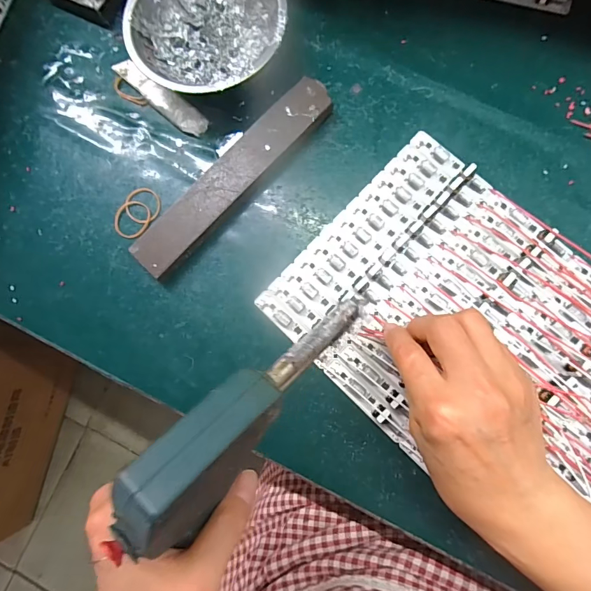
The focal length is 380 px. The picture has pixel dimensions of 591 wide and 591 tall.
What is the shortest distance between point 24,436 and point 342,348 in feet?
3.160

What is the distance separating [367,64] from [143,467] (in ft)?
1.090

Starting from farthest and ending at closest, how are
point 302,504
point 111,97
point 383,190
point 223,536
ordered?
point 302,504
point 111,97
point 383,190
point 223,536

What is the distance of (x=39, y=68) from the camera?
13.57 inches

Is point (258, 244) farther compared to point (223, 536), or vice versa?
point (258, 244)

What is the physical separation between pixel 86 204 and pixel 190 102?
125 millimetres

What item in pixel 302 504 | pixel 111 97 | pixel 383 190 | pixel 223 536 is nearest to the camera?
pixel 223 536

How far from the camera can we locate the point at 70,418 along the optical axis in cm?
104.9

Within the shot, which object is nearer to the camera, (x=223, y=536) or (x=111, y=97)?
(x=223, y=536)

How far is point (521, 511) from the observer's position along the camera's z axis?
202mm

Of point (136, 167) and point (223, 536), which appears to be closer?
point (223, 536)

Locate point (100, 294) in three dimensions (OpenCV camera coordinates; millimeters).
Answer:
(-160, -1, 318)

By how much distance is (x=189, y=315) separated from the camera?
308 millimetres

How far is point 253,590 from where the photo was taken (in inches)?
14.26

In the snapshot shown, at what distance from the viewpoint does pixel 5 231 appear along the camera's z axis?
0.329m

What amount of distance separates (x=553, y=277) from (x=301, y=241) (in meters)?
0.189

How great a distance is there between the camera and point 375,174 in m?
0.310

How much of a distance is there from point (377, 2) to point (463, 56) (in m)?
0.087

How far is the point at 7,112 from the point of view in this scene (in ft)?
1.140

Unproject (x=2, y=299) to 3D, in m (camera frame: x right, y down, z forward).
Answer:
(-0.245, 0.003, 0.322)

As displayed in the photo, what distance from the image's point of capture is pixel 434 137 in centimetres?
30.7

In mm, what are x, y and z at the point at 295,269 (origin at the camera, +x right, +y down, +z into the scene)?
(0, -21, 304)

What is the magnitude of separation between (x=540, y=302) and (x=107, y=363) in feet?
1.108
